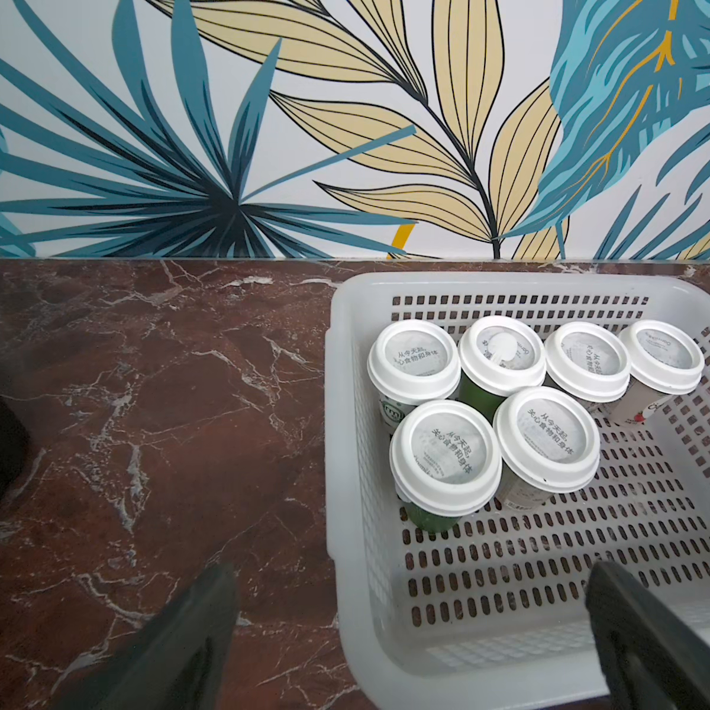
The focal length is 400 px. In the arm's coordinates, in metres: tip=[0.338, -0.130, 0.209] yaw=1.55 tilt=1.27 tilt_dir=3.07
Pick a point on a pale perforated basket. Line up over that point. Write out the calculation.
Pale perforated basket: at (457, 283)
Going straight down, the gripper lands at: (371, 663)
Offset right in the image ~ 0.056 m
Offset up in the image ~ 0.247 m
Image right, in the arm's axes = (cos(yaw), sin(yaw)) = (cos(1.55), sin(1.55)) = (0.021, 1.000)
Image up, in the arm's axes = (-sin(yaw), cos(yaw)) = (-1.000, 0.021)
Move = offset right * image right + offset up * image up = 0.056 * (0.021, 1.000) + 0.247 * (-1.000, 0.021) = (-0.246, 0.061) m
Goal = tip + move = (0.338, -0.130) + (-0.246, 0.061) = (0.092, -0.069) m
Distance to move = sqrt((-0.246)**2 + 0.061**2) = 0.253 m
Already lined up (within 0.02 m)? 0.253 >= 0.02, so no
